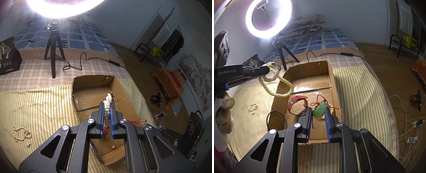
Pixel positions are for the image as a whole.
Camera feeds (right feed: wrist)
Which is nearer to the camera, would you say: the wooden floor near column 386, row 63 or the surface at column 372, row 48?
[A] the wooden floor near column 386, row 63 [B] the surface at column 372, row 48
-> [A] the wooden floor near column 386, row 63
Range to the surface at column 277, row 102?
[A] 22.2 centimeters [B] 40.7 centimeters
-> [A] 22.2 centimeters
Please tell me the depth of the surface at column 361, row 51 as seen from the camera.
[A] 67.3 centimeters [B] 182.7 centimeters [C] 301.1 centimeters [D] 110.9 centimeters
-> [D] 110.9 centimeters
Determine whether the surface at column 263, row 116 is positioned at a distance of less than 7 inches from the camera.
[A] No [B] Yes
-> [A] No
